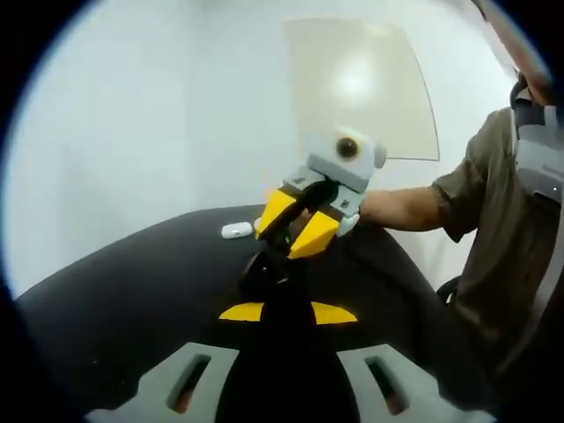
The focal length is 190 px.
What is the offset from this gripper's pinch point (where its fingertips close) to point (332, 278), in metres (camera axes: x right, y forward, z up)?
(0.046, 0.051, -0.011)

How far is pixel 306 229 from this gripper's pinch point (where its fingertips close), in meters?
0.044

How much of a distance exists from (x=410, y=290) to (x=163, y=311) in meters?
0.228

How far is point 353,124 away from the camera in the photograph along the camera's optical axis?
592 mm

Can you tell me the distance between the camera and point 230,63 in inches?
22.90

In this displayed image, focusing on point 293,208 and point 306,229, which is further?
point 293,208

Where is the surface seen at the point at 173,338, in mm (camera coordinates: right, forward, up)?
(-88, 100, -93)

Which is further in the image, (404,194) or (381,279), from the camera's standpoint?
(404,194)

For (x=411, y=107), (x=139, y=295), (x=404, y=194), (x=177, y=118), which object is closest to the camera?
(x=139, y=295)

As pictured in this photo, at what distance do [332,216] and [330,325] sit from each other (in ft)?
0.299

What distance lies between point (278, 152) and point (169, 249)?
1.671 feet

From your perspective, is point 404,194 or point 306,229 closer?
point 306,229

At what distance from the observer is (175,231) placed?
1.405 feet

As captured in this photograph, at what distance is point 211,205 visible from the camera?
76.3cm

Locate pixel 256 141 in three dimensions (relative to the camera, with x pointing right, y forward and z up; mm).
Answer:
(-125, 665, 287)

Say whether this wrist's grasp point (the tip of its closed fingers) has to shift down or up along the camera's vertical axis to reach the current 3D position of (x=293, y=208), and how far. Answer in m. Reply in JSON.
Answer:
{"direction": "up", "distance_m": 0.058}

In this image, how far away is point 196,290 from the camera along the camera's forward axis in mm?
169

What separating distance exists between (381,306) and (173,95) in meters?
0.941

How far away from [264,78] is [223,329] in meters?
0.795

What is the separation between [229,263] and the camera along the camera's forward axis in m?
0.228

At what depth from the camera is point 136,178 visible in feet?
1.544

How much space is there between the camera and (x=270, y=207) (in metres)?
0.144

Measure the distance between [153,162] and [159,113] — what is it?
20.9 centimetres

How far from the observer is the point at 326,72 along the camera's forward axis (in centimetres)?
54.7

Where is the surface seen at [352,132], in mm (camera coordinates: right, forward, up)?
(70, 184, 93)

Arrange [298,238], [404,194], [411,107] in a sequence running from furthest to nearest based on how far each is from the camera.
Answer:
1. [411,107]
2. [404,194]
3. [298,238]

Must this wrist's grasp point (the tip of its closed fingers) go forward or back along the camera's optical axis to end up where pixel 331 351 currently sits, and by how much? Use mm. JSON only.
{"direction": "back", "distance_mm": 65}
